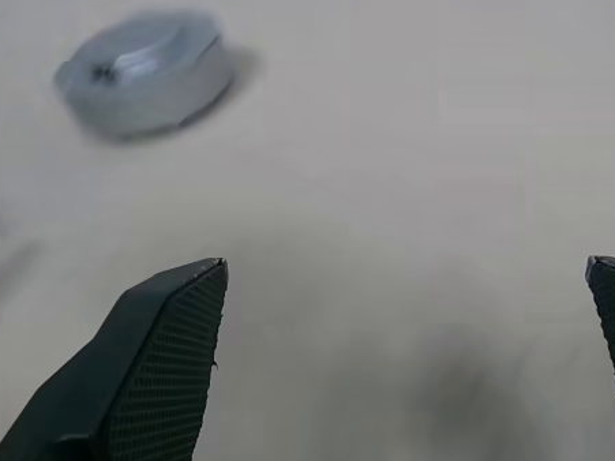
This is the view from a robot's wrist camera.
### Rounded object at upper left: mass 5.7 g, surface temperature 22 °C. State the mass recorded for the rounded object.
5.7 g

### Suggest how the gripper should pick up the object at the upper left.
Grasp it gently by its sides.

### How much distance separates the camera from the spot @ (147, 70) (centimetres)? A rough figure will do.
Around 24 centimeters.

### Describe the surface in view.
It is a plain, pale whitish-grey surface with soft shadows on it.

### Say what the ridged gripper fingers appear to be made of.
They look like dark rubber or plastic.

### Which has the lower depth value, the surface at (387, 392) or the surface at (543, 457)?
The surface at (543, 457).

### please estimate depth for the surface at (198, 283)
(in centimetres) A rough figure will do.
Around 9 centimeters.

### Which one is closer to the lens, the surface at (183, 60) or the surface at (206, 355), in this image?
The surface at (206, 355).

